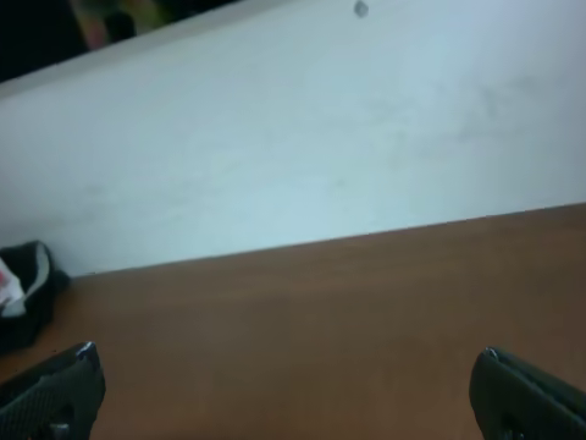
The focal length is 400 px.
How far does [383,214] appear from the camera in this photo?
0.656m

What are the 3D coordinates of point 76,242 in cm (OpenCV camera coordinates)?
(-43.7, 4.5, 78.9)

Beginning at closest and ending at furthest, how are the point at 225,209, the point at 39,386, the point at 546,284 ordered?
the point at 39,386 < the point at 546,284 < the point at 225,209

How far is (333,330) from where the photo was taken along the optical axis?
47.3 cm

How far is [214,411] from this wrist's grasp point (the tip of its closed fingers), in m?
0.362

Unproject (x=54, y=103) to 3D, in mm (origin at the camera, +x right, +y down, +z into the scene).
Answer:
(-410, -200, 668)

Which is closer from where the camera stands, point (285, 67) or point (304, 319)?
point (304, 319)

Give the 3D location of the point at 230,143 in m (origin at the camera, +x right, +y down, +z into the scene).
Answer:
(-0.103, -0.125, 0.648)

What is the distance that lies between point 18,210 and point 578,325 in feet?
3.024

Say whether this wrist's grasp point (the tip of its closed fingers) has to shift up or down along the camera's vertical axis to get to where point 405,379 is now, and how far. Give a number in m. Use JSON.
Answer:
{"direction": "down", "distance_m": 0.120}

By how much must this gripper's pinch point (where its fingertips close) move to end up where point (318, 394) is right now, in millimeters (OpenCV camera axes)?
(27, 139, 299)

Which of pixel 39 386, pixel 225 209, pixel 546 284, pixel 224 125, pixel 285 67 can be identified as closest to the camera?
pixel 39 386

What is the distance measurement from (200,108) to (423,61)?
0.340m

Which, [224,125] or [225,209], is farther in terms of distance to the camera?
[225,209]

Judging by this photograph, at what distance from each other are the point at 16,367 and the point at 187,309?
26.5 cm

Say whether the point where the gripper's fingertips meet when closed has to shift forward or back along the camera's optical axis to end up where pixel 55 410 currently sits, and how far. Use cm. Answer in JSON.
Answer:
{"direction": "back", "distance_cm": 1.9}

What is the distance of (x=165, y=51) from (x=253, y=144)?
0.635ft

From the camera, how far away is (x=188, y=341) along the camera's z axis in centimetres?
52.8

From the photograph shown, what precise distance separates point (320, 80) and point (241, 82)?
12.1 cm

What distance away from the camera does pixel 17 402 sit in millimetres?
65

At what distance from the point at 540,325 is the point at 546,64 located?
1.153 feet

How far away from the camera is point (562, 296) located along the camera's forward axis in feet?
1.408

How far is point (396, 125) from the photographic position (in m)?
0.594

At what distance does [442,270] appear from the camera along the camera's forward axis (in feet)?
1.727

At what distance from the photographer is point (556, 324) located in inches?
15.63

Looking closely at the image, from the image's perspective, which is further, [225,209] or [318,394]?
[225,209]

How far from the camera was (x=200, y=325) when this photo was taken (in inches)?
21.77
